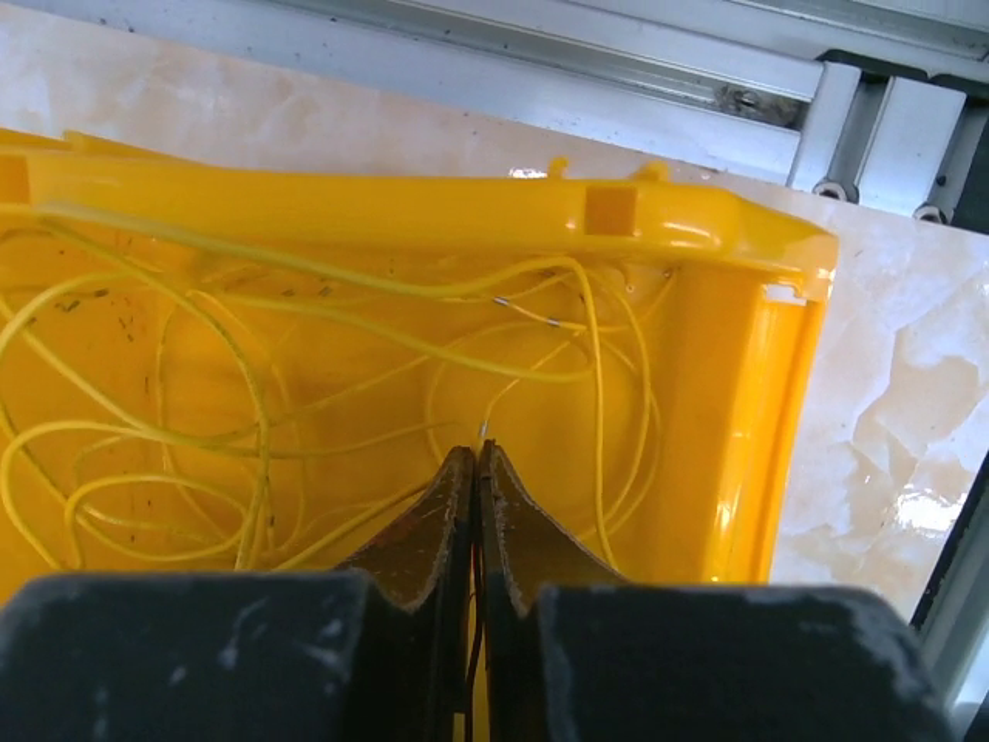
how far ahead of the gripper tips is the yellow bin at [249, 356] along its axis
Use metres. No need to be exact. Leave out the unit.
0.03
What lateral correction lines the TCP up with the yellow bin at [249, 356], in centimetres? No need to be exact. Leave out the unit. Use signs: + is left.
+6
